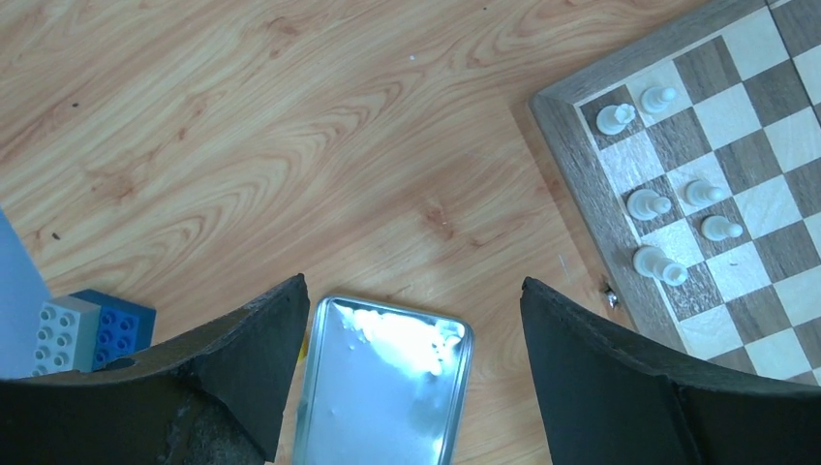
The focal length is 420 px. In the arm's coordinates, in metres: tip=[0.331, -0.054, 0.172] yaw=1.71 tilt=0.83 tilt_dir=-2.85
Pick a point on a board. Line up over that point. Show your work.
Board: pixel (734, 136)
Spot straight below the gripper: (448, 244)
Error right in the image: about 0.175 m
Error up in the image: about 0.073 m
Image right, in the arm's axes = (cos(yaw), sin(yaw)) = (cos(1.71), sin(1.71)) = (-0.139, 0.990)
Image up, in the arm's axes = (-sin(yaw), cos(yaw)) = (-0.990, -0.139)
Move = error right * image right + error up * image up = 0.175 * (-0.139, 0.990) + 0.073 * (-0.990, -0.139) = (-0.097, 0.163) m
Goal = tip + move = (0.331, -0.054) + (-0.097, 0.163) = (0.234, 0.109) m
Distance to move = sqrt((-0.097)^2 + 0.163^2) = 0.190 m
Lined up before moving (within 0.02 m)? 0.190 >= 0.02, so no
